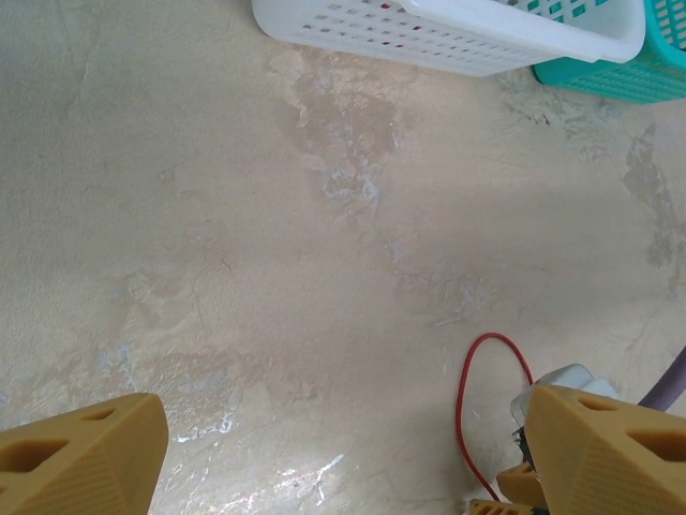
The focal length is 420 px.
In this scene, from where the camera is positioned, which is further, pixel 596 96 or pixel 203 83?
pixel 596 96

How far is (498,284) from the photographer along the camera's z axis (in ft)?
1.064

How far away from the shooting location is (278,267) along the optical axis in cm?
23.6

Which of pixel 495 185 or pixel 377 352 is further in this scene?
pixel 495 185

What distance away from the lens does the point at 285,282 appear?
0.237 meters

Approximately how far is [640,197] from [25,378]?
551 mm

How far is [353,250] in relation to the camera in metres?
0.262

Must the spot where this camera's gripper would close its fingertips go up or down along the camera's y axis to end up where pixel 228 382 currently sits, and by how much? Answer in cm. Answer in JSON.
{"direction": "down", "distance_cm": 3.2}

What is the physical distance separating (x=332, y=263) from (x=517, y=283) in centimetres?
16.8

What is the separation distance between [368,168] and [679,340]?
16.76 inches

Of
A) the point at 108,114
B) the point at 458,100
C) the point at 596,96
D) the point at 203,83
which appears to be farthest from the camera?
the point at 596,96

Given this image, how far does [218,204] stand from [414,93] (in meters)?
0.170

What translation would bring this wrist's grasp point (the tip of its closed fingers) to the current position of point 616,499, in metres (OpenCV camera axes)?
(0.043, 0.004, -0.028)

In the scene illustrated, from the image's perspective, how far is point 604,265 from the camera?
40.0cm

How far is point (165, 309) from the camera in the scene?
0.205 meters

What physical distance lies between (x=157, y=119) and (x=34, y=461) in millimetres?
181

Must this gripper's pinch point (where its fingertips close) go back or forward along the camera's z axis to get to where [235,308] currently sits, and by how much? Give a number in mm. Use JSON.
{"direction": "forward", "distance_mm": 128}

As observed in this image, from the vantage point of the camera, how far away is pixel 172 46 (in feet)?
0.727

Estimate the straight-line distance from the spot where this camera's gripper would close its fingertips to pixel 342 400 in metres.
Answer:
0.161

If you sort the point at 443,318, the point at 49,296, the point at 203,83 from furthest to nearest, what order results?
the point at 443,318 > the point at 203,83 > the point at 49,296

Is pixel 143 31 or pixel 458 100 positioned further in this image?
pixel 458 100

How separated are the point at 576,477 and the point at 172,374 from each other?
179 millimetres

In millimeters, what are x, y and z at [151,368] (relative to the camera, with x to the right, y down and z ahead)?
(-89, 54, 198)

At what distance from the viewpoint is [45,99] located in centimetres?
19.0

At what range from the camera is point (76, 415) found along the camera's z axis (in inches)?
3.14

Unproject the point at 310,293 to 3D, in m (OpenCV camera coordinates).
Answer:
(-0.017, 0.022, 0.244)

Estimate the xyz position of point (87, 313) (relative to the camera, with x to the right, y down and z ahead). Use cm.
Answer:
(-11.4, 2.7, 18.8)
